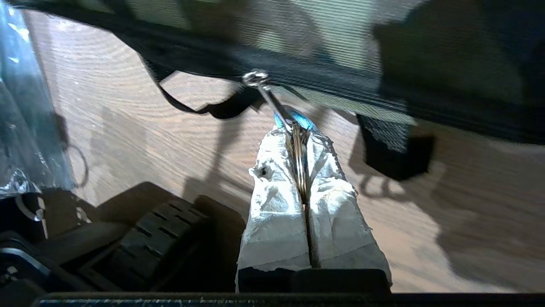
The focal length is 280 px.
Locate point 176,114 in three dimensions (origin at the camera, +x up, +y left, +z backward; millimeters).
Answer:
(52, 127, -358)

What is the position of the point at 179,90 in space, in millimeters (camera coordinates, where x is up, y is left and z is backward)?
(80, 118, -342)

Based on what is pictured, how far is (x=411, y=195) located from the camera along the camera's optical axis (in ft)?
0.867

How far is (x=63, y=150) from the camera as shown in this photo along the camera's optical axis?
50.3cm

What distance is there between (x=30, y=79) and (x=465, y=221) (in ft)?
2.071

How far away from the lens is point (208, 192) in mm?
381

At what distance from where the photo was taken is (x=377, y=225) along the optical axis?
0.289 metres

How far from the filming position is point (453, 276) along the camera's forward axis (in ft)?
0.897

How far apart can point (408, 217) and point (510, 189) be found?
0.280ft

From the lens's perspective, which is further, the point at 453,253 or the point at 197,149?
the point at 197,149

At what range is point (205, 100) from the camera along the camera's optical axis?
330 millimetres

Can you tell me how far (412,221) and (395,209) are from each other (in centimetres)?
2.0

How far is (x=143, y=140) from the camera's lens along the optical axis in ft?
1.323

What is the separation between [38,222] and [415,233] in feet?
2.722

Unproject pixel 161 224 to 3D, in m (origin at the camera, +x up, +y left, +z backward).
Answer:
(-0.079, 0.129, -0.314)

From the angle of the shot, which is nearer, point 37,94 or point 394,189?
point 394,189

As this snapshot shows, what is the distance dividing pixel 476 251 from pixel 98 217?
2.011ft

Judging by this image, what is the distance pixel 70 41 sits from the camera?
401 mm

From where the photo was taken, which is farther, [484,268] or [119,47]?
[119,47]

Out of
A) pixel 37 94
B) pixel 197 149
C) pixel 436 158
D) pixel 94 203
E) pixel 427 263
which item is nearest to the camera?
pixel 436 158

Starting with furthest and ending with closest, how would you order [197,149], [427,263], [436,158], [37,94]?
[37,94] > [197,149] > [427,263] > [436,158]

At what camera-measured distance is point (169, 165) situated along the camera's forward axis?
15.68 inches

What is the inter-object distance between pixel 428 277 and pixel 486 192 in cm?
10.9
